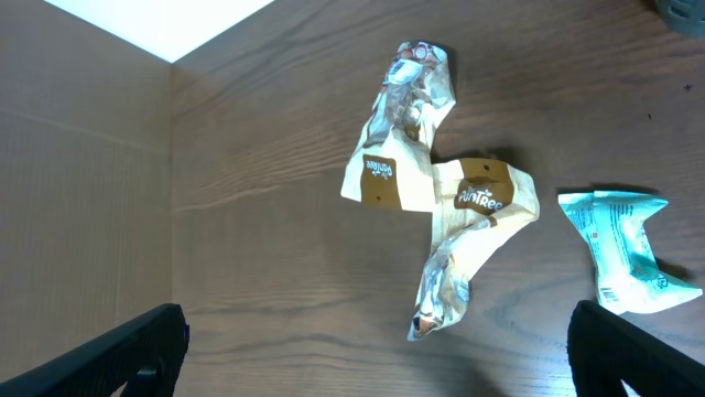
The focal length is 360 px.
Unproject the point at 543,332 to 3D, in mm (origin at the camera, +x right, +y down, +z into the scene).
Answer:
(198, 140, 372)

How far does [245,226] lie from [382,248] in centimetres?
26.1

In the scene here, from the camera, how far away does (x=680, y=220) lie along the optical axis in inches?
12.96

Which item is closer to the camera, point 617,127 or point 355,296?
point 617,127

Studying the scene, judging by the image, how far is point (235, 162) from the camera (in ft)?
2.112

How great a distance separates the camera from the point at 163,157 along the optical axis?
2.412 ft

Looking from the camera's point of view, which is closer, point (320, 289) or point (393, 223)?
point (393, 223)

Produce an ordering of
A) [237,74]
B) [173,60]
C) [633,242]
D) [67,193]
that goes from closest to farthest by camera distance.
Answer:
[633,242] → [67,193] → [237,74] → [173,60]

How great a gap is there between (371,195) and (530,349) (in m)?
0.249

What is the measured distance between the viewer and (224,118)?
67.6cm

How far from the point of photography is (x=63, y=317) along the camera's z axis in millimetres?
539

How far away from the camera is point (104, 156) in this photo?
2.087ft

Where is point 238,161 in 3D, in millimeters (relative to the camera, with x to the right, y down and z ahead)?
(-208, -66, 641)

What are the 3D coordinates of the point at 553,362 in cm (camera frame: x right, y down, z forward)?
(20.4, 16.8, 36.4)

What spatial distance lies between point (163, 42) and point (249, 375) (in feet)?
2.182

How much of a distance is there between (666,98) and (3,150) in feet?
2.750

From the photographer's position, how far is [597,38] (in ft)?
1.253

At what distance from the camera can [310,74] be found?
22.93 inches

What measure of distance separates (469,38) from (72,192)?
0.655 metres

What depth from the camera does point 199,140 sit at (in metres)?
0.704

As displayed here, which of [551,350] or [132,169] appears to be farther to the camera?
[132,169]

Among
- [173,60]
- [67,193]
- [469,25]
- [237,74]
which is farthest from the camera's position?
[173,60]

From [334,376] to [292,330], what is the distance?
9.2 centimetres
